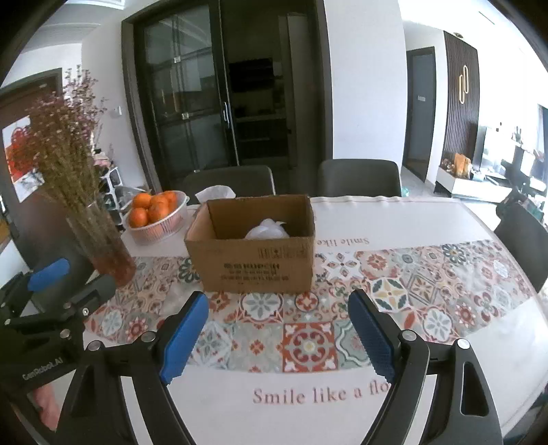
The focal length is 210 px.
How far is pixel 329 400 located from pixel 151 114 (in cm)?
201.6

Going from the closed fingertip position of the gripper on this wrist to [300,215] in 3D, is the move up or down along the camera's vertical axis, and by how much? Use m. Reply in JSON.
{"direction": "up", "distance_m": 0.083}

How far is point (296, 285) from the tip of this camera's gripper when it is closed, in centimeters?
29.1

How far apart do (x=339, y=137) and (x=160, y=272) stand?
1398 millimetres

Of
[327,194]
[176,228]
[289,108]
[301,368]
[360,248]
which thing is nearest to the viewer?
[301,368]

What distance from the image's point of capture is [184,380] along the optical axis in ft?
0.930

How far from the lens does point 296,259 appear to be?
0.363 meters

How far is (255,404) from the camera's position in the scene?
0.253 m

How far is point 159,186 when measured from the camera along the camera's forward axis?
1715mm

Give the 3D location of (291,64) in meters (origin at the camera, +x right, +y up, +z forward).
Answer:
(0.108, 1.315, 1.220)

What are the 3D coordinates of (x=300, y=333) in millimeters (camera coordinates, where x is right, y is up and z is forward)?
(43, -178, 356)

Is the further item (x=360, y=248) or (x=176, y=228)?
(x=176, y=228)

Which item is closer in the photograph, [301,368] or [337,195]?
[301,368]

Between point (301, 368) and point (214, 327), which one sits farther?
point (214, 327)

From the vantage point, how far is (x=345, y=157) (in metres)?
1.442

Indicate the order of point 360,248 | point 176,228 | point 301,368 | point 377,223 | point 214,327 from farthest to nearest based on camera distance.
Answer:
point 176,228
point 377,223
point 360,248
point 214,327
point 301,368

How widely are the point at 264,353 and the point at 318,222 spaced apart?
41.6 centimetres

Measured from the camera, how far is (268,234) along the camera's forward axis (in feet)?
1.301

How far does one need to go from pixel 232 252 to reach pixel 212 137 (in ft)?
4.769

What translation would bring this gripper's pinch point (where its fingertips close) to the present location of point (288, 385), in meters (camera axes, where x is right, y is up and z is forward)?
(0.017, -0.205, 0.148)

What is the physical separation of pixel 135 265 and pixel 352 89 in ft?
5.132

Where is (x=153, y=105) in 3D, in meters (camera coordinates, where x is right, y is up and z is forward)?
(-1.032, 1.083, 1.287)

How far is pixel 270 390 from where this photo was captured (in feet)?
0.898

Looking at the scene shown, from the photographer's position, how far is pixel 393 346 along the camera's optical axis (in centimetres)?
6.8

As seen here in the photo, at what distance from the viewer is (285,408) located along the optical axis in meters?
0.246

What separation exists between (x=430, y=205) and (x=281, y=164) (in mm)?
2550

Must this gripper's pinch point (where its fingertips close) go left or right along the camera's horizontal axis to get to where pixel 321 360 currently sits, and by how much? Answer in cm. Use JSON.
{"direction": "right", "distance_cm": 7.5}
